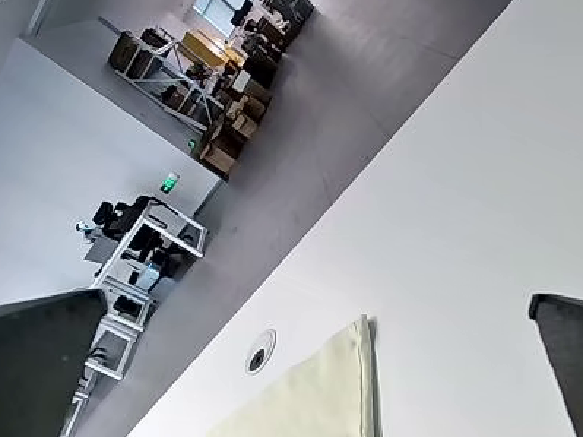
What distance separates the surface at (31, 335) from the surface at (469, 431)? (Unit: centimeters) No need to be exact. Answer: 22
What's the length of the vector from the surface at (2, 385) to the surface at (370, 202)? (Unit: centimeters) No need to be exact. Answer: 43
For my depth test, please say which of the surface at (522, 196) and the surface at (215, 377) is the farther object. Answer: surface at (215, 377)
